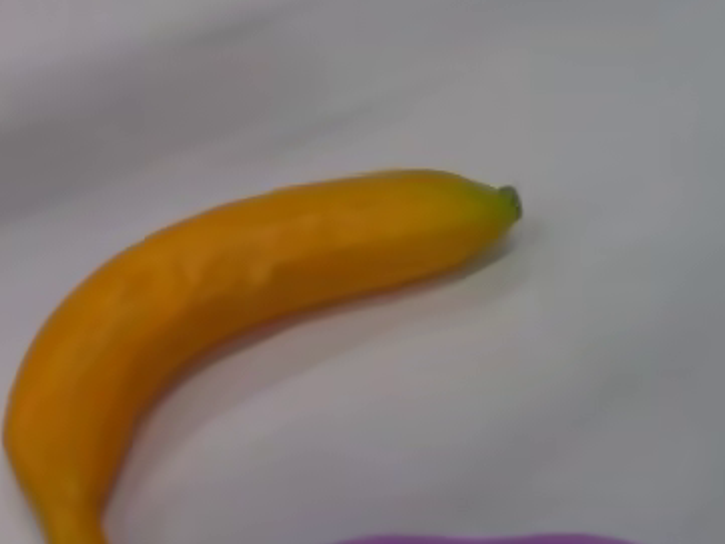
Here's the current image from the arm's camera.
Estimate the camera's range to pixel (613, 47).
(A) 8 cm
(B) 14 cm
(C) 51 cm
(D) 27 cm
C
I want to know how far the banana at pixel (231, 324) is from the camera.
(A) 55 cm
(B) 38 cm
B
What's the camera depth reading for pixel (613, 438)?
(A) 37 cm
(B) 20 cm
A
